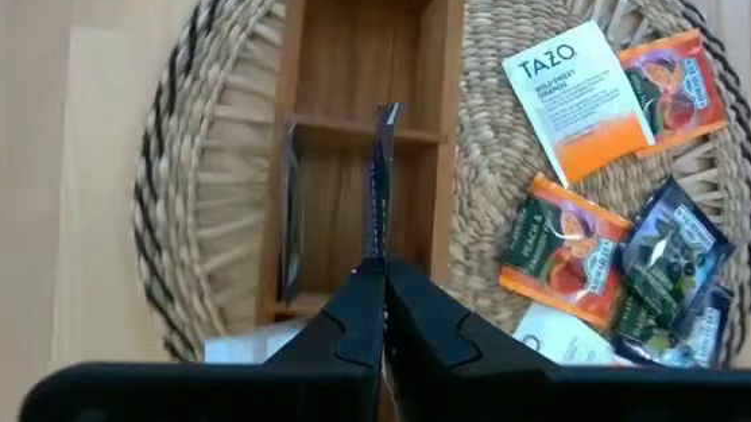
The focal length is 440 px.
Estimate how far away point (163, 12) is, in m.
0.223
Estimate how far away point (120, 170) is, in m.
0.213
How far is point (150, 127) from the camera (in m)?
0.214
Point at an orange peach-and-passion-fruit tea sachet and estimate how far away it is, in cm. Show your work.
Position in the image: (560, 268)
Edge pixels: (549, 305), (592, 202)
Span in the image = √((592 - 549)² + (305 - 202)²) = 112 px
Real span ≈ 6.5 cm
Depth = focal length · real span / span in the image = 440 · 6.5 / 112 = 25.5 cm
